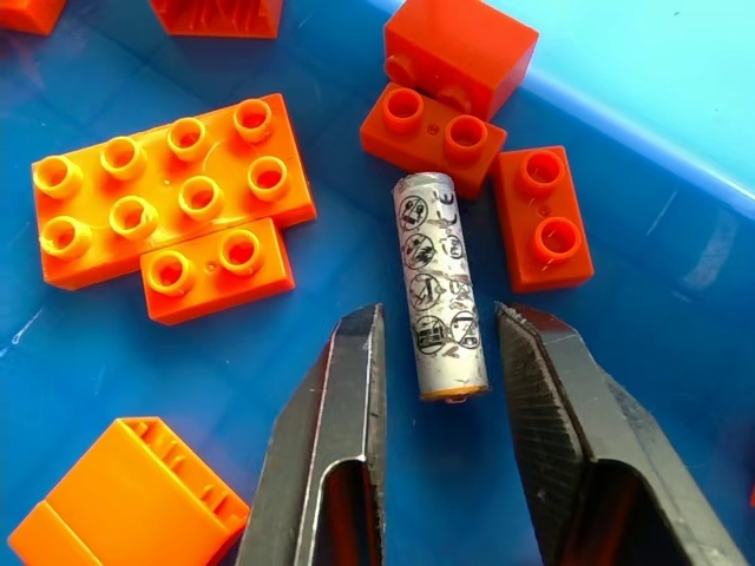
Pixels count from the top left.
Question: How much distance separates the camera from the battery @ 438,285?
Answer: Somewhere near 0.100m.

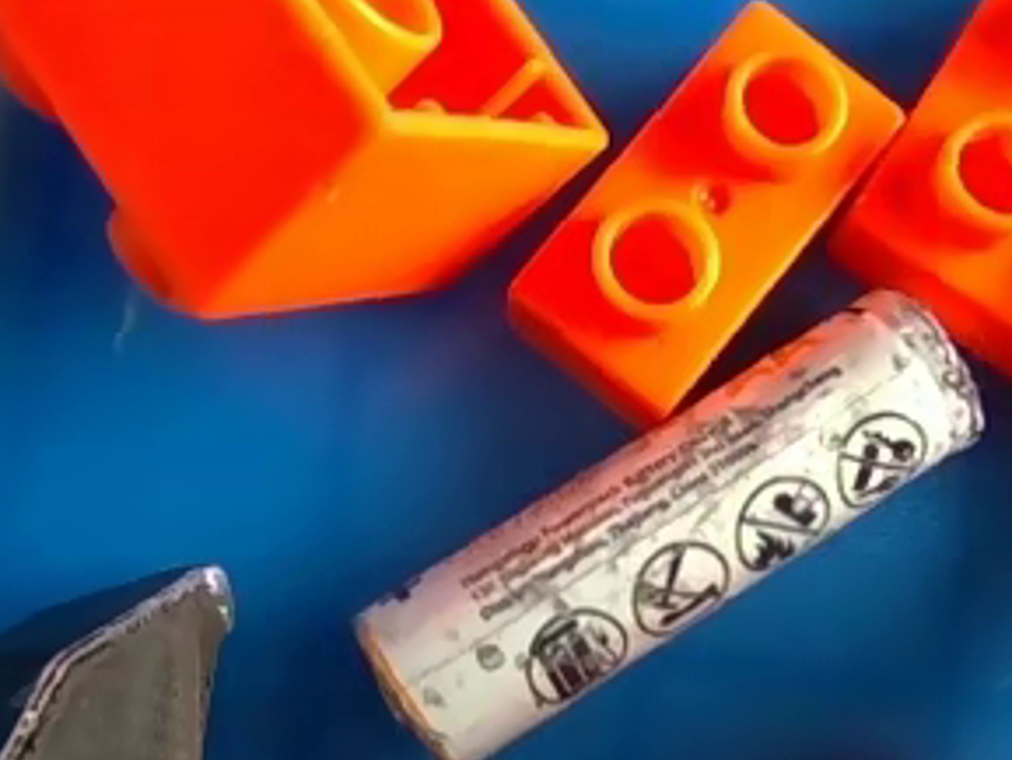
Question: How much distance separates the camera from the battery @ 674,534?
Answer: Somewhere near 0.102m.

